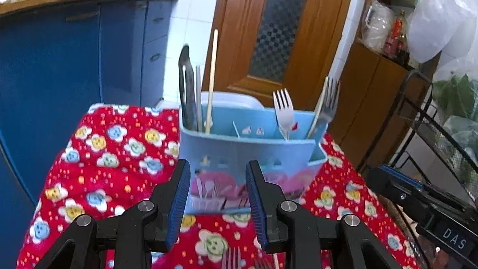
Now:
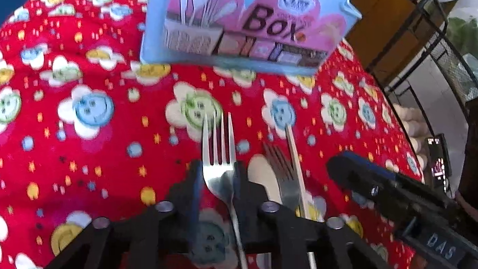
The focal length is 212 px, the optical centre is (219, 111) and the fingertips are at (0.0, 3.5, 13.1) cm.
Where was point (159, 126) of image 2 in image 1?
[192, 255]
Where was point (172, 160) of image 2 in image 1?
out of view
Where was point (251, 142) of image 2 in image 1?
[247, 260]
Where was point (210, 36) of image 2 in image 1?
[218, 201]
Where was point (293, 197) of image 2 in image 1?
out of view
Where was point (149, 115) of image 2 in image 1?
[186, 250]
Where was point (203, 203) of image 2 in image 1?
out of view
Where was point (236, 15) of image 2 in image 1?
[232, 190]
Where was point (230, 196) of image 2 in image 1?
out of view
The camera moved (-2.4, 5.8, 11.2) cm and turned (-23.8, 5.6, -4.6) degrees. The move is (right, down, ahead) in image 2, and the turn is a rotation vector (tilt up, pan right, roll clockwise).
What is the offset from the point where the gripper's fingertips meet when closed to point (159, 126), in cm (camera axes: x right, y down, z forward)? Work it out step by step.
Same point in image 1: (192, 255)
Lens distortion: too large to triangulate
Depth by eye ~ 13.2 cm
Right of the camera = (x - centre x) * depth / focal length = (159 - 219) * 13.2 / 212 = -3.7 cm
Down from the camera = (y - centre y) * depth / focal length = (126 - 111) * 13.2 / 212 = 0.9 cm
From the fingertips = (right, down, depth) - fingertips = (-3.7, 0.9, 13.2) - (0.0, 3.5, 13.1) = (-3.7, -2.6, 0.1) cm
Between the fingers? no
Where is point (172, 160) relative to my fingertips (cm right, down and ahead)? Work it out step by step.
Same point in image 1: out of view, so can't triangulate
Depth by eye ~ 12.6 cm
Right of the camera ~ -2.9 cm
Down from the camera ~ 3.1 cm
From the fingertips = (right, down, depth) - fingertips = (-2.9, 3.1, 12.6) - (0.0, 3.5, 13.1) = (-2.9, -0.4, -0.5) cm
Between the fingers? maybe
